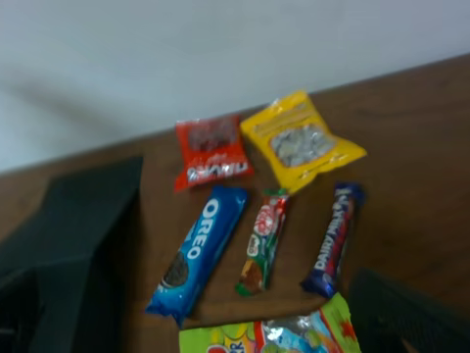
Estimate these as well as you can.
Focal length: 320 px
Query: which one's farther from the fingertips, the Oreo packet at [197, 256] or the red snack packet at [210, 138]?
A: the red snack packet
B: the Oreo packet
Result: A
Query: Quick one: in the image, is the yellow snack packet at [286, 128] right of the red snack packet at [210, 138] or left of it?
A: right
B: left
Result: A
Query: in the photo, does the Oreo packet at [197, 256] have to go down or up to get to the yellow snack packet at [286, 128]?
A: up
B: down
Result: A
